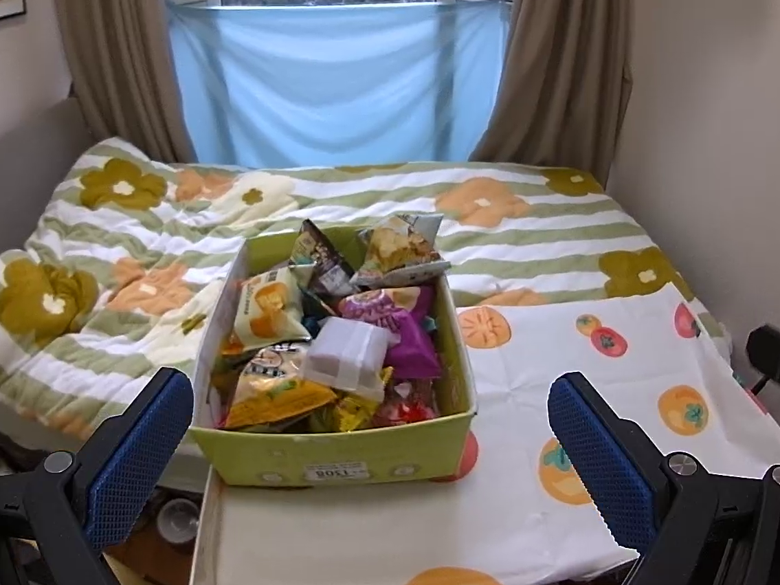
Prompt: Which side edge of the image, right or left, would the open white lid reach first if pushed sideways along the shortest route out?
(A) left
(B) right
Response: (A) left

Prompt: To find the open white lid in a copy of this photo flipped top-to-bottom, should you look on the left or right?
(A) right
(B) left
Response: (B) left

